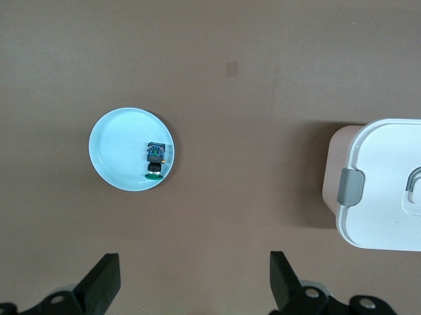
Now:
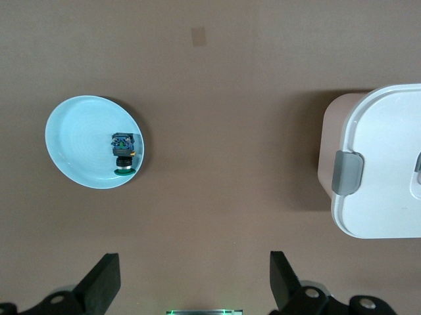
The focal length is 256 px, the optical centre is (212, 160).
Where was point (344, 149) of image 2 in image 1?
[349, 167]
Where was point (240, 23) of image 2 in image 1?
[265, 62]
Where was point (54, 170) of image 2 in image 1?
[89, 171]
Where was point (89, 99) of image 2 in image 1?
[132, 111]
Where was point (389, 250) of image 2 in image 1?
[383, 271]
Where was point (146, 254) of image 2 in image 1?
[159, 258]
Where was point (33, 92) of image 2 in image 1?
[85, 102]
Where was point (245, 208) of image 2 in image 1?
[256, 220]
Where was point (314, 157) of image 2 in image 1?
[320, 178]
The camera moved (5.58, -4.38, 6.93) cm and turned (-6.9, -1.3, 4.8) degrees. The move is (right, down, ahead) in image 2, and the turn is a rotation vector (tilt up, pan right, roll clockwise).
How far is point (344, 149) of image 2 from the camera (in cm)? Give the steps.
In image 1: (349, 167)
Lens distortion: small
Without the rotation = (349, 167) rotated by (6.9, 1.3, -4.8) degrees = (356, 124)
Parallax in y = 124 - 149 = -25 px
Pixels from centre = 124 - 160 = -36 px
Depth = (focal length · move down - pixels from centre · move ahead) / parallax = (256 · (-4.38) - (-36) · 6.93) / (-25) = (-1121.28 - (-249.48)) / (-25) = -871.8 / (-25) = 34.9 cm
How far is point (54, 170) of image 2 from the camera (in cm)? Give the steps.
In image 1: (89, 171)
Lens distortion: small
Without the rotation = (89, 171) rotated by (6.9, 1.3, -4.8) degrees = (96, 150)
Parallax in x = 96 - 54 = 42 px
Pixels from centre = 96 - 212 = -116 px
Depth = (focal length · move right - pixels from centre · move ahead) / parallax = (256 · 5.58 - (-116) · 6.93) / 42 = (1428.48 - (-803.88)) / 42 = 2232.36 / 42 = 53.2 cm
